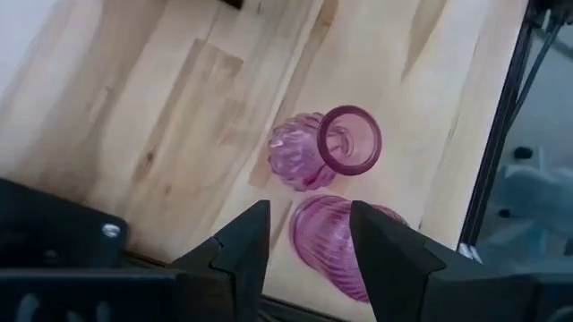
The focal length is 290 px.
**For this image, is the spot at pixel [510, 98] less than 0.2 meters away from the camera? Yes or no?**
no

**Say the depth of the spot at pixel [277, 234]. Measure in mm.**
255 millimeters

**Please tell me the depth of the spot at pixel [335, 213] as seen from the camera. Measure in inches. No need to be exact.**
9 inches

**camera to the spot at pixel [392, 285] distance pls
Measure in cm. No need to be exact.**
7 centimeters

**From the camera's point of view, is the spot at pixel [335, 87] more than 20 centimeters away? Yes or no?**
yes

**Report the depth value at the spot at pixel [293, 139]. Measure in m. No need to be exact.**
0.20 meters

